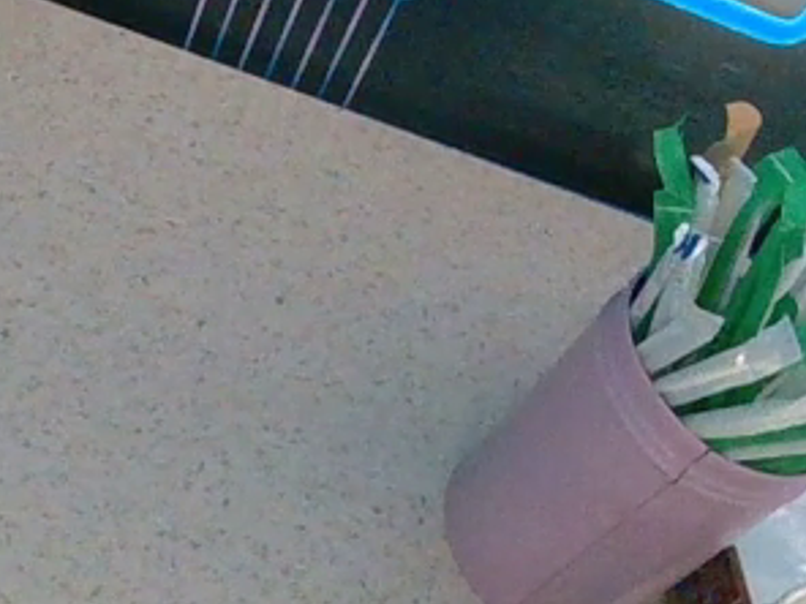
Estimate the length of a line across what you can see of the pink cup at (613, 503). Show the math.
Actual span ≈ 9.3 cm
Edge pixels: (518, 408), (684, 573)
Span in pixels = √((684 − 518)² + (573 − 408)²) = 234 px
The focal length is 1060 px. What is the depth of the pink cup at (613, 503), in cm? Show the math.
Distance from the camera = focal length × actual span ÷ span in pixels = 1060 × 9.3 ÷ 234 = 42.1 cm
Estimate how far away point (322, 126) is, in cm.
66.6
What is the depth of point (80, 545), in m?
0.43
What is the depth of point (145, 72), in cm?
63.8
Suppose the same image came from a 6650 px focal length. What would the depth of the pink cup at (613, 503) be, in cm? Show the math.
Distance from the camera = focal length × actual span ÷ span in pixels = 6650 × 9.3 ÷ 234 = 264.3 cm
